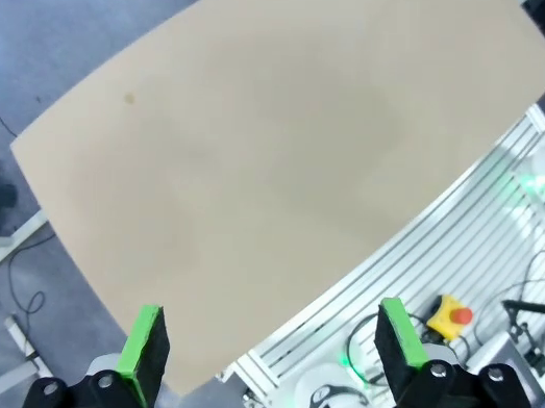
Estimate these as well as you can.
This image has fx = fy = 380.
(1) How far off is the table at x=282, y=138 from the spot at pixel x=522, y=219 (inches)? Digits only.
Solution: 26.3
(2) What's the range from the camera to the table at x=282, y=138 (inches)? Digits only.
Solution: 26.1
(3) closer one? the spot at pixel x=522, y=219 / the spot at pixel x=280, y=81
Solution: spot at pixel x=280, y=81
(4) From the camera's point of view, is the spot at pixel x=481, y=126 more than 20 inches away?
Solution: yep
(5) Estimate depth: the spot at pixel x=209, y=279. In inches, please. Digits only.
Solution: 24.8
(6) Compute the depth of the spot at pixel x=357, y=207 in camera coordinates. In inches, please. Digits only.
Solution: 26.0
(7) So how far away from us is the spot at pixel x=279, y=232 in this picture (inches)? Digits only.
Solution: 25.5
